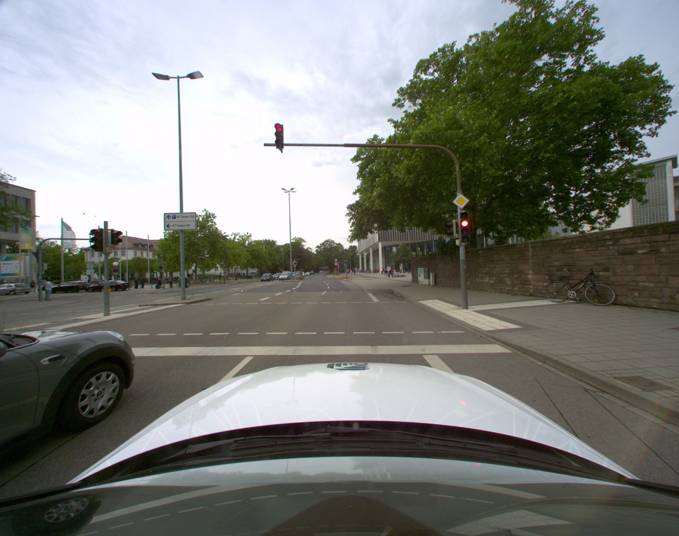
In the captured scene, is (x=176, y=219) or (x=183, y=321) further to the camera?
(x=176, y=219)

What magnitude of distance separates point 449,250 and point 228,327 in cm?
1417

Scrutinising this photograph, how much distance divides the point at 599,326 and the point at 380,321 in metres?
4.78

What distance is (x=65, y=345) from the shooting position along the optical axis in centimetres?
899

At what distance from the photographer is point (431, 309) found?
939 cm

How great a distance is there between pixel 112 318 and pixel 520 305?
13.9 m

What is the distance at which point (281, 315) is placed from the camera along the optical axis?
858 centimetres

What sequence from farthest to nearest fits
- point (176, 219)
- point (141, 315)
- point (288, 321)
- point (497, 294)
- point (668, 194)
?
point (668, 194) → point (176, 219) → point (497, 294) → point (141, 315) → point (288, 321)

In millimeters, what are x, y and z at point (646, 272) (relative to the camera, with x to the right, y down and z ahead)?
(8200, 148, 6883)

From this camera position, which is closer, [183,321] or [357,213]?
[183,321]

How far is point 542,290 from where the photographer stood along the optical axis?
10.0 m

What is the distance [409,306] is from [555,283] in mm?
5132

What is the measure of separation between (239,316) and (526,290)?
454 inches

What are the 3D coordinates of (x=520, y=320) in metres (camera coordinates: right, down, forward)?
(4.56, 1.39, 6.59)

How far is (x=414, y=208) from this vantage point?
13562mm

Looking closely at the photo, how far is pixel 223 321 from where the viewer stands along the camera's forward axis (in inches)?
302

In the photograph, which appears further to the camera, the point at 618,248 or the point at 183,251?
the point at 183,251

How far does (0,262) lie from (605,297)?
256 ft

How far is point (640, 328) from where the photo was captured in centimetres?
511

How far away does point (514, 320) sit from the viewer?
6.71 m

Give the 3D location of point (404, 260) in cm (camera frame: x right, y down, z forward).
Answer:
(1101, -119, 4676)

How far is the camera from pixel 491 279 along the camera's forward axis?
1303 centimetres

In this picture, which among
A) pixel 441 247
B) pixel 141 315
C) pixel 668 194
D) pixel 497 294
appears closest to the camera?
pixel 141 315
